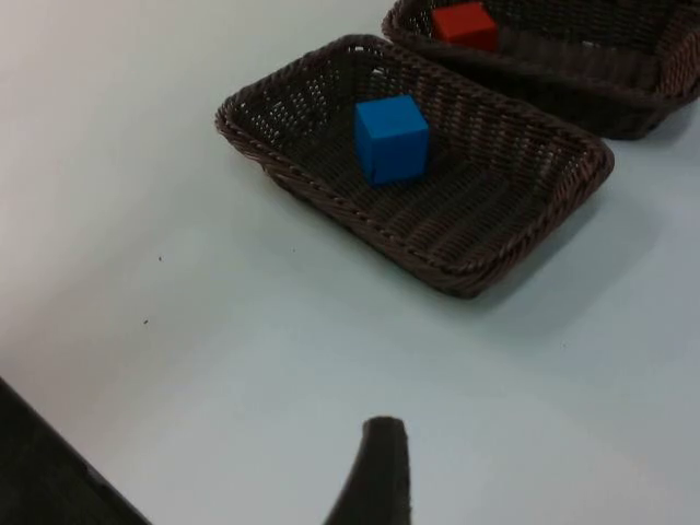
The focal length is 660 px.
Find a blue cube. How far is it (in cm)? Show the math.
Location: (389, 125)
Edges: (385, 98), (398, 179)
Size in the image = √((398 - 385)² + (179 - 98)²) = 82 px
Real size ≈ 6.8 cm
Distance from the camera = focal length · real size / size in the image = 660 · 6.8 / 82 = 54.7 cm
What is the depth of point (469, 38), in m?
0.632
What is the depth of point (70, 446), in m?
0.434
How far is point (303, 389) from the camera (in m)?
0.456
